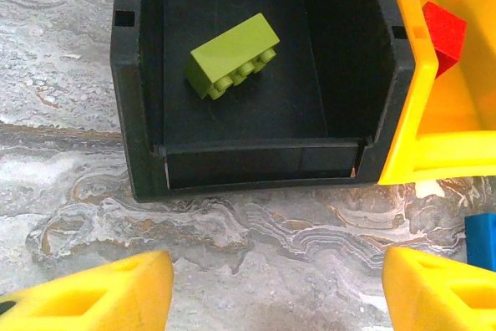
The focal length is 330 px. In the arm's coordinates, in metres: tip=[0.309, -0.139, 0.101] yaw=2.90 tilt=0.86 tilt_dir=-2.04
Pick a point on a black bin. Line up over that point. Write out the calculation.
Black bin: at (134, 110)
Where the gripper would land: (235, 272)
Gap right in the picture ~ -0.048 m
Gap up in the picture ~ 0.054 m
Picture right, in the arm's axes = (cos(yaw), sin(yaw)) = (cos(2.90), sin(2.90)) = (-0.971, 0.239)
Picture up, in the arm's axes = (-sin(yaw), cos(yaw)) = (-0.239, -0.971)
Move = gap right * picture right + gap up * picture up = -0.048 * (-0.971, 0.239) + 0.054 * (-0.239, -0.971) = (0.034, -0.064) m
Goal = tip + move = (0.309, -0.139) + (0.034, -0.064) = (0.343, -0.203) m
Distance to move = sqrt(0.034**2 + (-0.064)**2) = 0.072 m
Lined up already (within 0.02 m)? 0.072 >= 0.02, so no
